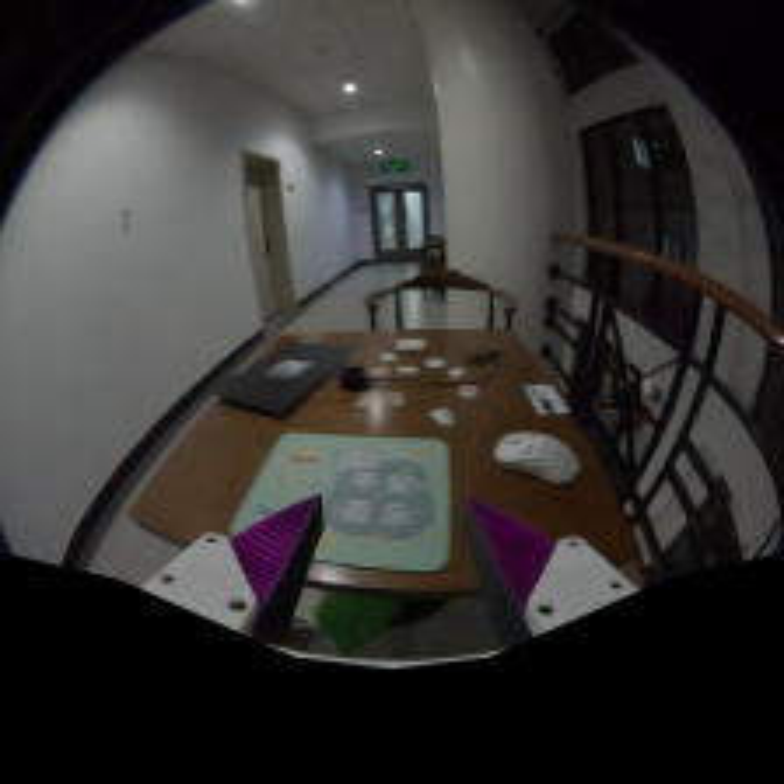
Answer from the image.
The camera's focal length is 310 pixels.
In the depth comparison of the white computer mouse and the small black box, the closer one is the white computer mouse.
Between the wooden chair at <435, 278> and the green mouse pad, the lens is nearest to the green mouse pad.
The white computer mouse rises 3.8 cm from the table.
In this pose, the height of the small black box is 3.0 cm.
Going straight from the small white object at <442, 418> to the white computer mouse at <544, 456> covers 19.0 cm.
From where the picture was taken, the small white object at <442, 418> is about 50.2 cm away.
